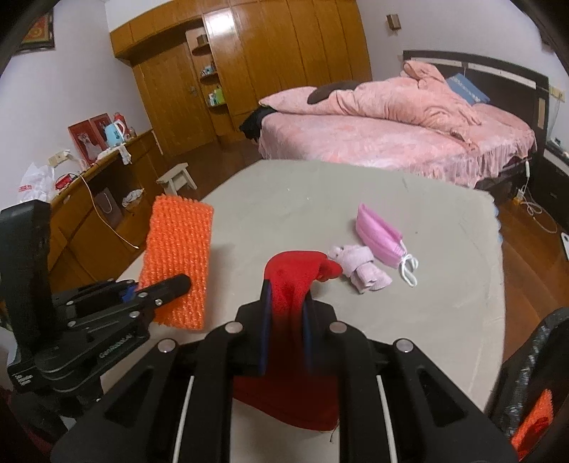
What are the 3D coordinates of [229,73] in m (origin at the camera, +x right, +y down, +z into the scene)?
(-0.744, -2.127, 2.268)

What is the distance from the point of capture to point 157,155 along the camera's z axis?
1.875 m

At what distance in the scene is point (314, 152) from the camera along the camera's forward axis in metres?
0.695

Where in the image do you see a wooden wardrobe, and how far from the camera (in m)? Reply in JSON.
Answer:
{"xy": [249, 71], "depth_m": 2.314}

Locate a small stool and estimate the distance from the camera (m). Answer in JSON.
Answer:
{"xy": [178, 178], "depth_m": 1.710}

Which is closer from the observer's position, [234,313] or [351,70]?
[234,313]

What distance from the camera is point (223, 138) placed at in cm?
296.7

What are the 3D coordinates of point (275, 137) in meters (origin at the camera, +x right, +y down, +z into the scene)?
(-0.054, -0.527, 1.115)

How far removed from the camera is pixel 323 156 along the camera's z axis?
651 mm

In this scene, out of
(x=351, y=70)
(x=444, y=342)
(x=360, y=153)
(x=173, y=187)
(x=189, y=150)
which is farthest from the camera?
(x=189, y=150)

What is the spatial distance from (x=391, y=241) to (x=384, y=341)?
113 millimetres

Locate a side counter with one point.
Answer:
(89, 199)

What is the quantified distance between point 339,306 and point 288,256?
10.8 cm

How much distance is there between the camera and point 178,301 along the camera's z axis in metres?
0.168

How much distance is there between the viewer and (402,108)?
0.762m

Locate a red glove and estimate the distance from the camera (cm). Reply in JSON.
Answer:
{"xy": [295, 274], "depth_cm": 12.9}

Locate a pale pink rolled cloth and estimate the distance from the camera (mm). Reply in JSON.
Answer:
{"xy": [359, 267], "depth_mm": 209}

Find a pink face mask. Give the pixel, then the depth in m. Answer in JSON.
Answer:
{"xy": [381, 235], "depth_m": 0.239}

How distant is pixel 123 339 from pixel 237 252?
0.232 meters

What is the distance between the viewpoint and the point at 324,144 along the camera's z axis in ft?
2.323

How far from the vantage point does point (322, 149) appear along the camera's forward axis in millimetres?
679

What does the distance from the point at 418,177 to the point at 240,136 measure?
3.008m

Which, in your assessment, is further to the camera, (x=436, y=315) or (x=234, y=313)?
(x=234, y=313)
